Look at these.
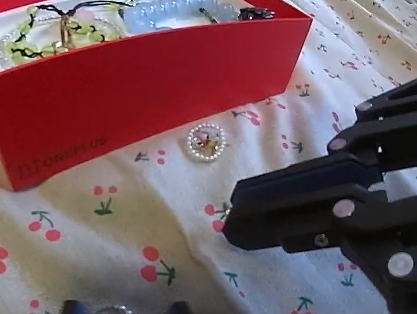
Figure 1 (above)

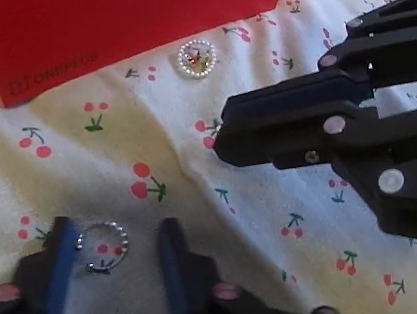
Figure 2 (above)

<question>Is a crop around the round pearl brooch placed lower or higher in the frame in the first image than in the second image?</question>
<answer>Lower.</answer>
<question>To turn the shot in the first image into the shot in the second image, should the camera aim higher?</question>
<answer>No.</answer>
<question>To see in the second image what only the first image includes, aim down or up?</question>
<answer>Up.</answer>
